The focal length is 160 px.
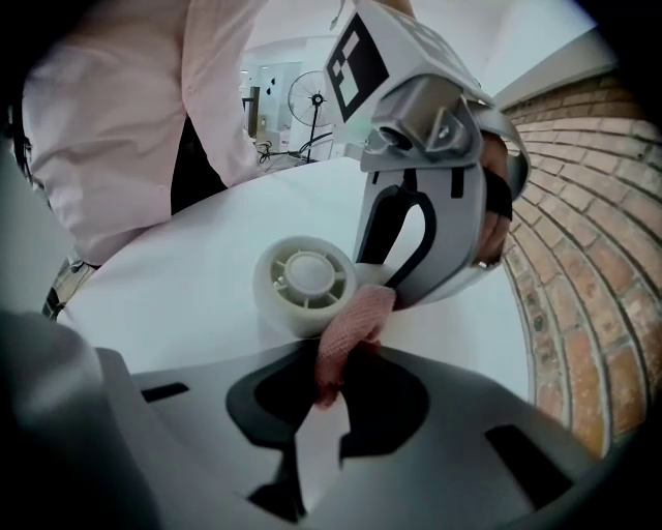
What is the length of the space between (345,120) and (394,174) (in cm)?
4.6

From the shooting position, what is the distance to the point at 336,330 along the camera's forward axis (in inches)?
3.51

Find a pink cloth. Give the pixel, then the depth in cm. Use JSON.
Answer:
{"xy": [350, 336], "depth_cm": 8.7}

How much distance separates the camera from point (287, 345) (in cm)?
10.6

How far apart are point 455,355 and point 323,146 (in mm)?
2585

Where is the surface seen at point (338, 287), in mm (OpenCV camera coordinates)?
(5, 18, 112)

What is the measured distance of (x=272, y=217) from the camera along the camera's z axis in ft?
0.632

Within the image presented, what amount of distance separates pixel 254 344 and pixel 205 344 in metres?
0.039

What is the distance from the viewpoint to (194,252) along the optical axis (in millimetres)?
132

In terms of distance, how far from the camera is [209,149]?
0.162 metres

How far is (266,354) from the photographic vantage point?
0.321ft

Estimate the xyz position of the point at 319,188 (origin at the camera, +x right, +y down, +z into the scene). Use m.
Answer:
(-0.024, -0.137, 0.273)

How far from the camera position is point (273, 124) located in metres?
2.134

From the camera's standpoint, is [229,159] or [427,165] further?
[229,159]

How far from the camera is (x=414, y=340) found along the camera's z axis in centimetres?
13.1

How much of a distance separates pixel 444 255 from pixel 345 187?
0.285 meters

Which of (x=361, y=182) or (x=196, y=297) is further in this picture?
(x=361, y=182)

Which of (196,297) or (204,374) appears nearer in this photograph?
(204,374)
